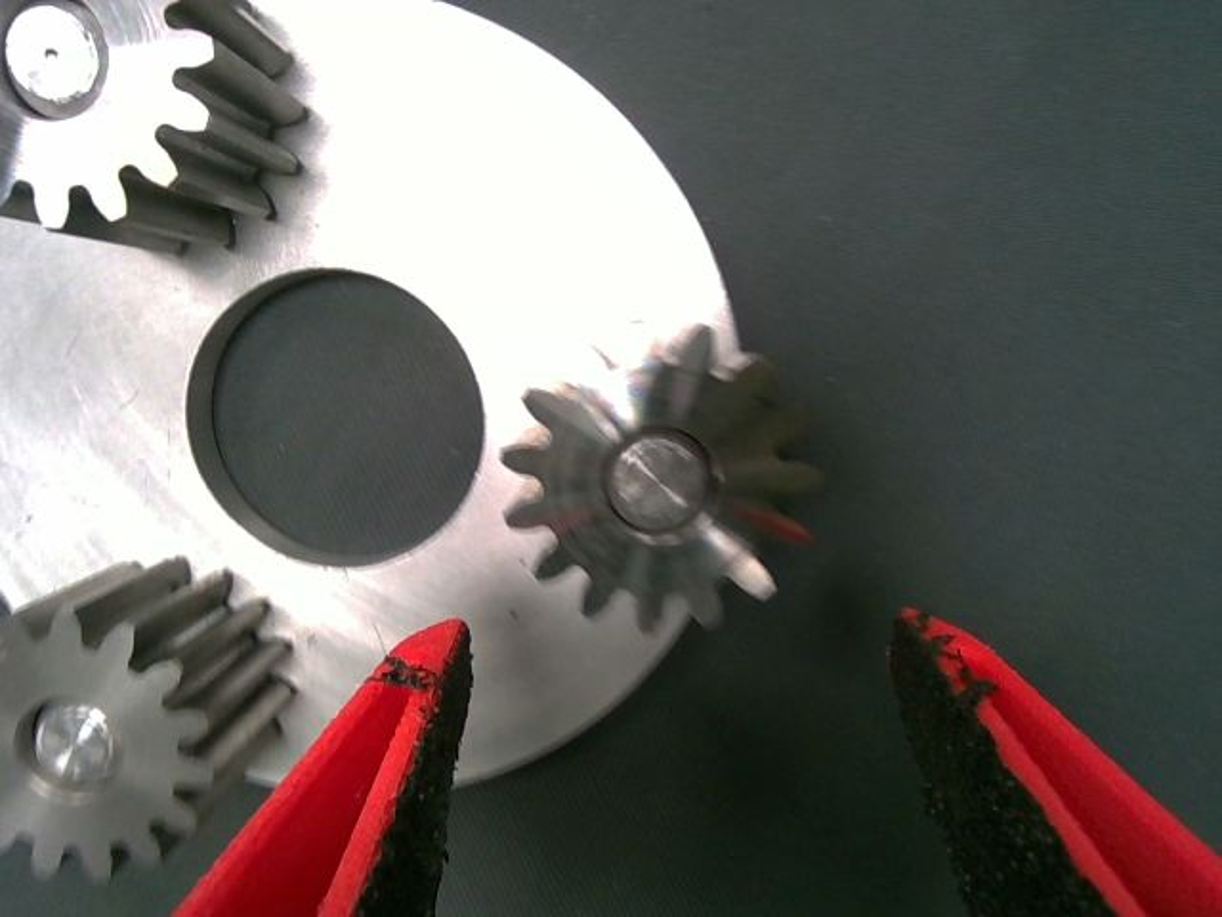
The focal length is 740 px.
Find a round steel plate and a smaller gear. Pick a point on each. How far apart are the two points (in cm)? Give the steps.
Round steel plate: at (573, 230), depth: about 11.5 cm
Smaller gear: at (659, 478), depth: about 9.5 cm
Gap in the image plane: about 4.0 cm
Depth gap = 11.5 - 9.5 = 2.0 cm
Straight-line distance = sqrt(gap in the image plane^2 + depth gap^2) = sqrt(4.0^2 + 2.0^2) = 4.5 cm
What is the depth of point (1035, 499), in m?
0.128
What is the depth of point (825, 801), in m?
0.137
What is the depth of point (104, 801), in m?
0.102
